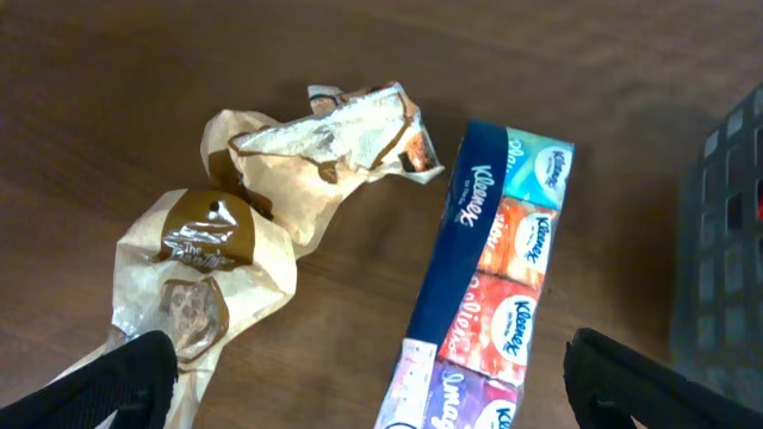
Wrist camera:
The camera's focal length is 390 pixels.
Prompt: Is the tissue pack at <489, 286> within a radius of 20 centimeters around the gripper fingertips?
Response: Yes

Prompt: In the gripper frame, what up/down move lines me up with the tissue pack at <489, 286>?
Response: Down 6.0 centimeters

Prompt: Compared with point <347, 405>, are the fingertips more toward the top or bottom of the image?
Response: Top

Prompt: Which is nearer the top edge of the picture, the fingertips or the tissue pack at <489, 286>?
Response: The tissue pack at <489, 286>

